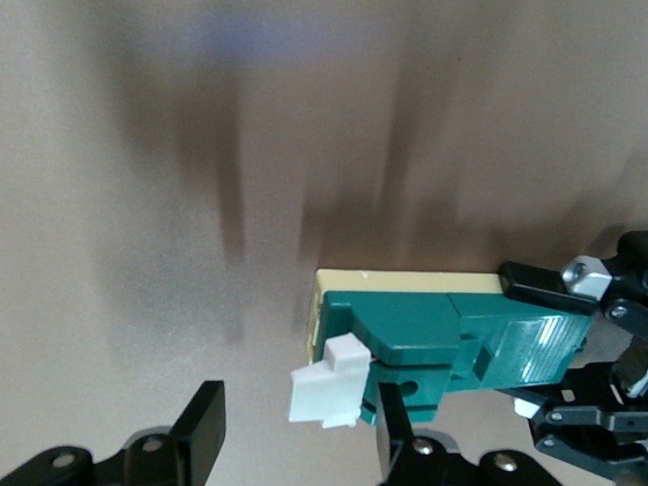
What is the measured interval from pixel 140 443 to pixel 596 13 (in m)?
0.199

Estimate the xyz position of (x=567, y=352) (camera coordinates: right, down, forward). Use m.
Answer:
(0.109, 0.049, 0.197)

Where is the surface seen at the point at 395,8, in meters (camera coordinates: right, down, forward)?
(0.023, -0.076, 0.143)

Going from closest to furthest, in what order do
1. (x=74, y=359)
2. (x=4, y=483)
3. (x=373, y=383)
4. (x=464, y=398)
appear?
(x=4, y=483)
(x=373, y=383)
(x=74, y=359)
(x=464, y=398)

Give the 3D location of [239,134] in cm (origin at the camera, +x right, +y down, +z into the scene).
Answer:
(-2.9, -3.7, 15.5)

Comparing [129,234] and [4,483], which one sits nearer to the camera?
[4,483]

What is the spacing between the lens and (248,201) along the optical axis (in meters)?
0.167

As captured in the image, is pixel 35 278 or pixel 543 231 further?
pixel 543 231

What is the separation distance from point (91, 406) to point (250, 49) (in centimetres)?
17.2

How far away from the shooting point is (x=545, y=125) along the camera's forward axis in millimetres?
172

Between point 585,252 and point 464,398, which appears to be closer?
point 585,252

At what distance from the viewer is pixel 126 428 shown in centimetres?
21.5

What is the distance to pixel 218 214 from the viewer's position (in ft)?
0.552

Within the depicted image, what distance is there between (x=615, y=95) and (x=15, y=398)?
10.97 inches

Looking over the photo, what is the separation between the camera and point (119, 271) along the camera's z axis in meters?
0.173

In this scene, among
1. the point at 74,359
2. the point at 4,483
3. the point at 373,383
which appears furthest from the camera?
the point at 74,359

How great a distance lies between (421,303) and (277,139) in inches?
3.29

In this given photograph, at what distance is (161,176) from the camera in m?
0.158

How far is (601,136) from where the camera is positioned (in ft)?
0.584

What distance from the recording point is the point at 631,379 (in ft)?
0.653

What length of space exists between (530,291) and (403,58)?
4.24 inches

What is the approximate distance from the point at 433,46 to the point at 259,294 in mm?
116

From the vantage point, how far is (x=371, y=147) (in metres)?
0.165
